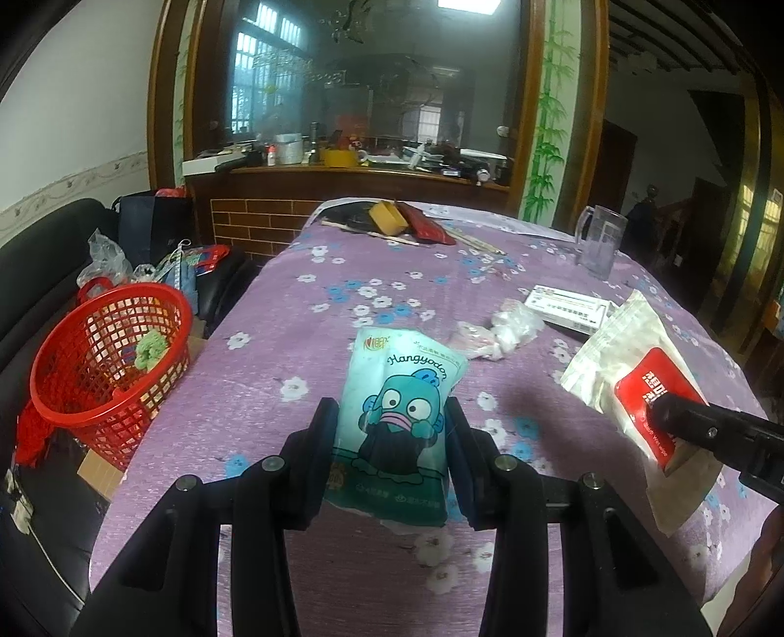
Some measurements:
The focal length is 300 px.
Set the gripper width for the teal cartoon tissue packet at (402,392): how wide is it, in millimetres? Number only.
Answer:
39
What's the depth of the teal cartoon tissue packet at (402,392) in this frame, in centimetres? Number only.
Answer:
10.5
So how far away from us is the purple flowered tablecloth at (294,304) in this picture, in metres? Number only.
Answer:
0.326
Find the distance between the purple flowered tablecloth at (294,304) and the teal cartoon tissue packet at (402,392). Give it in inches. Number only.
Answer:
9.9
